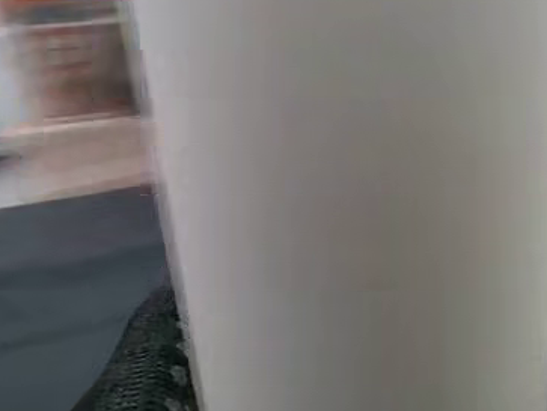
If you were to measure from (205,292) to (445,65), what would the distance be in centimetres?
2.9

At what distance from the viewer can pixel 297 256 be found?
0.053m

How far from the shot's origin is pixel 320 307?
0.171 feet

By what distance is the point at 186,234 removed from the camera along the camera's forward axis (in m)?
0.056

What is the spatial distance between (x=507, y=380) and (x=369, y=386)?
0.041 feet

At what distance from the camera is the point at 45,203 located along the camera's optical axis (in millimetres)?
859

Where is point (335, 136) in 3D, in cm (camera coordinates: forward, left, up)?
(5.4, -0.6, 0.6)

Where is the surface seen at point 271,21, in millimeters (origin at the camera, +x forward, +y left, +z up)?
(53, 0, 15)

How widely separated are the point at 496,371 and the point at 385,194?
0.061 feet

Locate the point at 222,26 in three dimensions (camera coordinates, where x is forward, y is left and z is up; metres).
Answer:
(0.054, 0.004, 0.015)

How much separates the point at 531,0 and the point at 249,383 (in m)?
0.042

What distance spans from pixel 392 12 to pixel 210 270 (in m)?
0.027

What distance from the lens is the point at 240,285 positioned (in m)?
0.054

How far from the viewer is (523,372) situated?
0.176 ft

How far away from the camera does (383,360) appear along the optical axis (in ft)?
0.169

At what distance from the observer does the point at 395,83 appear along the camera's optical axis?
53 mm

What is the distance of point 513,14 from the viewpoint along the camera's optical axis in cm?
5.3
